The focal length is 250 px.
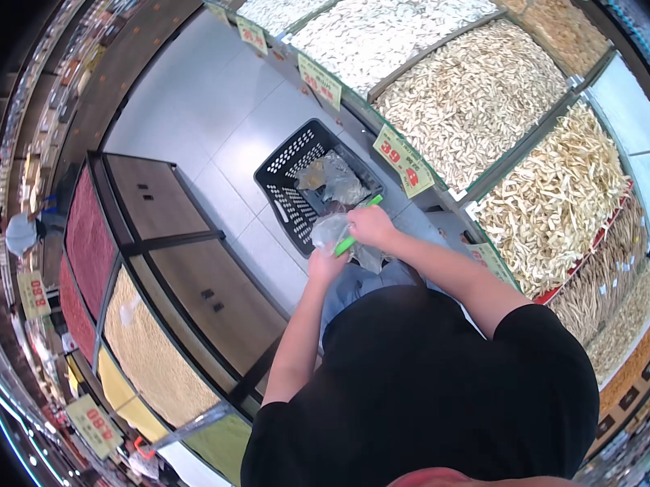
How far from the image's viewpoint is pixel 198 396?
2.539 ft

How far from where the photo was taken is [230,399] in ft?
2.405

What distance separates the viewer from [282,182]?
1.242 meters

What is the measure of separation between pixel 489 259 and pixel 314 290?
50.9cm

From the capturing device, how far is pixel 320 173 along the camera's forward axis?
1.313 m

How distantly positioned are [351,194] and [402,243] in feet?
2.662

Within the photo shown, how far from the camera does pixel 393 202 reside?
137.8cm

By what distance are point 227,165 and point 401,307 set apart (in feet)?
5.260

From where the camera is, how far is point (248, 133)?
1.616 m

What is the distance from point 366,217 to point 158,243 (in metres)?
1.036

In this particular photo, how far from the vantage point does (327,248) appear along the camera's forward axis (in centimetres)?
60.4

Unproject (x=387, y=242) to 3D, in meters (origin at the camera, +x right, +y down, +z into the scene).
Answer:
(0.137, -0.003, 0.542)

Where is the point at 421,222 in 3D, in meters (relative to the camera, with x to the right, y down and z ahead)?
(0.560, -0.124, 1.382)

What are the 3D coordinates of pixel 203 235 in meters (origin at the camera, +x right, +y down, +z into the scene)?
(-0.738, -0.055, 1.398)

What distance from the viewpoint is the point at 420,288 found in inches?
20.01

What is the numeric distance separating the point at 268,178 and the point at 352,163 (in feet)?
1.573

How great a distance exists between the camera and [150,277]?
2.830 feet
